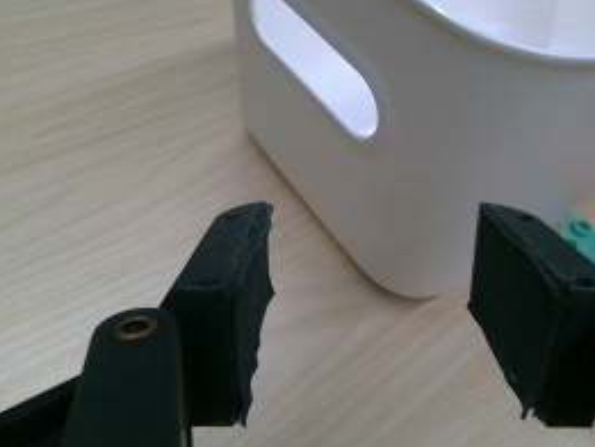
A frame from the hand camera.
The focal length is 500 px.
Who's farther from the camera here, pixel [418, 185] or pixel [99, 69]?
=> pixel [99, 69]
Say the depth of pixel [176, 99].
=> 31.4cm
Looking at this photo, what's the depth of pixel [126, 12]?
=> 36.5cm
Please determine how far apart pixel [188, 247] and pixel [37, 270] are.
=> 6.9cm
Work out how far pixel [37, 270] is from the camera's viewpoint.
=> 23.9cm
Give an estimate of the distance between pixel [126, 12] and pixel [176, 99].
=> 10.3cm
